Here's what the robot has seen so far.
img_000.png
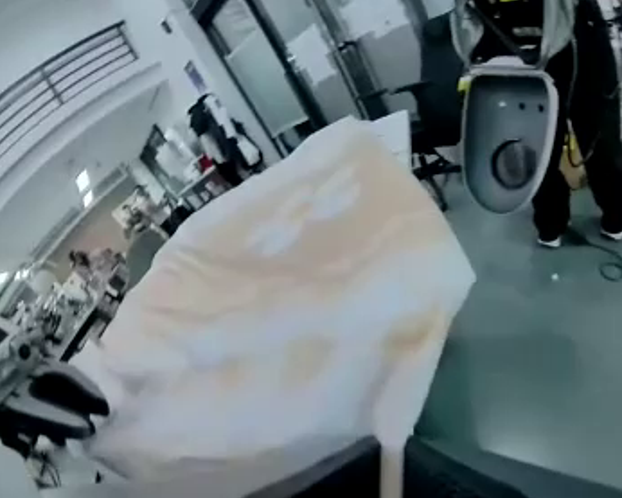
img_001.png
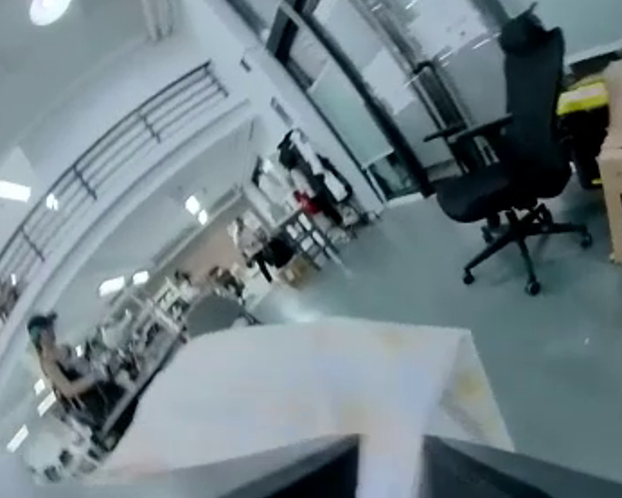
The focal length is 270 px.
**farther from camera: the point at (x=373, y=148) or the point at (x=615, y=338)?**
the point at (x=373, y=148)

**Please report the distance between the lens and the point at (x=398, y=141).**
113 inches

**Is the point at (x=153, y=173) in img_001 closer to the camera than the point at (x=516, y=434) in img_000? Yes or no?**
no

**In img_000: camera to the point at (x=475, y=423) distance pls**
24 inches

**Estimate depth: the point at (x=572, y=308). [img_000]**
26 inches

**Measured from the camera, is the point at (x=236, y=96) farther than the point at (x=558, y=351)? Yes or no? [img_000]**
yes

